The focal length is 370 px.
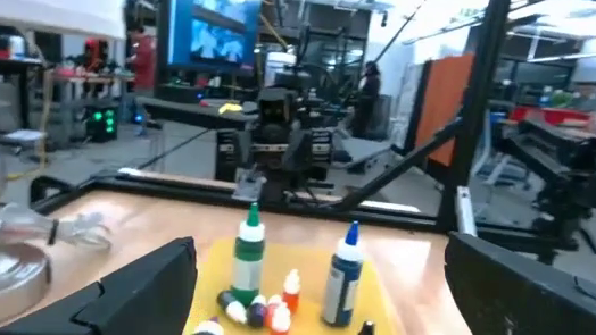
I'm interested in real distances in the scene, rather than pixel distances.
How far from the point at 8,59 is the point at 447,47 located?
16.719ft

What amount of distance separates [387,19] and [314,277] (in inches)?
212.05

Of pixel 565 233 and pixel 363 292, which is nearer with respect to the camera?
pixel 363 292

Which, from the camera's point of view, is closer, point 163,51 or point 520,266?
point 520,266

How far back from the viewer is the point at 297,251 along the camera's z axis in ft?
1.925

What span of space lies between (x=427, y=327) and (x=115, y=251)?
0.415 meters

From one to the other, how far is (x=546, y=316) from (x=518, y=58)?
618.1cm

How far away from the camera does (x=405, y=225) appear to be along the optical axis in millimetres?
762

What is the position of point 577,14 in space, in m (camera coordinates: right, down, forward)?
(3.557, -1.956, 4.864)

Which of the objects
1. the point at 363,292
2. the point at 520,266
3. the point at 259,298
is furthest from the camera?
the point at 363,292

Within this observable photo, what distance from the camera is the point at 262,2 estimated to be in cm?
167.1

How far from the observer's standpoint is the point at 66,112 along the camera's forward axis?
11.440 feet

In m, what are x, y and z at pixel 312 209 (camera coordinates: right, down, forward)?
(0.028, 0.086, 0.746)

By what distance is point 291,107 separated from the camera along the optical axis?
1.855ft

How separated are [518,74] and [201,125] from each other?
5489mm

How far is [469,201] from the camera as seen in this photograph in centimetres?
70.8

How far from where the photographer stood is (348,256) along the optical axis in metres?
0.405

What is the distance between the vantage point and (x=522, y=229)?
795mm

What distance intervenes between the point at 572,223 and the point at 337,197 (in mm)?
476

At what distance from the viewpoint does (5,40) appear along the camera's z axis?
3.283 metres

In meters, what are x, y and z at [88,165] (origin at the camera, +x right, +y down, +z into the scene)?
(-1.753, -0.019, 2.992)

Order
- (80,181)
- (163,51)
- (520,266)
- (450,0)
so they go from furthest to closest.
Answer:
(450,0) → (163,51) → (80,181) → (520,266)
